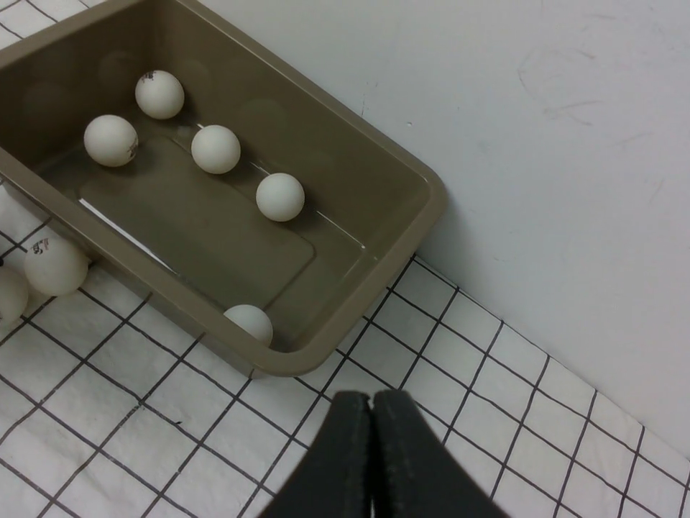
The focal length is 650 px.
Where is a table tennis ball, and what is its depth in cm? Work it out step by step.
Pixel: (111, 137)
Endpoints: (102, 165), (118, 116)
Size in pixels = sqrt((118 - 102)^2 + (165 - 116)^2) = 52 px
Actual size ≈ 4.0 cm
Depth = focal length * actual size / size in pixels = 650 * 4.0 / 52 = 50.0 cm
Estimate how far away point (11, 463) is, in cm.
38.7
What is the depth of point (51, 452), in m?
0.40
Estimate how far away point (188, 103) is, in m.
0.58
